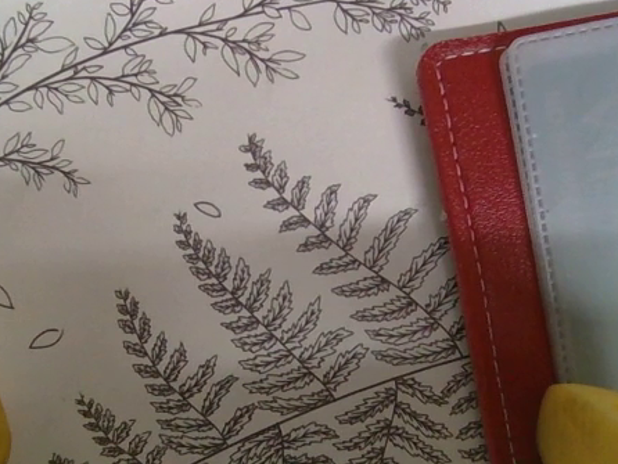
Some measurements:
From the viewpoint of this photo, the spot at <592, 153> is 99mm away.
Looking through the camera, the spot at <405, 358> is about 102mm away.
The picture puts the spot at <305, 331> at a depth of 101mm.
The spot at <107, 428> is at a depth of 98mm.
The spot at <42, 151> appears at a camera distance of 99mm.
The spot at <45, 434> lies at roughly 97mm from the camera.
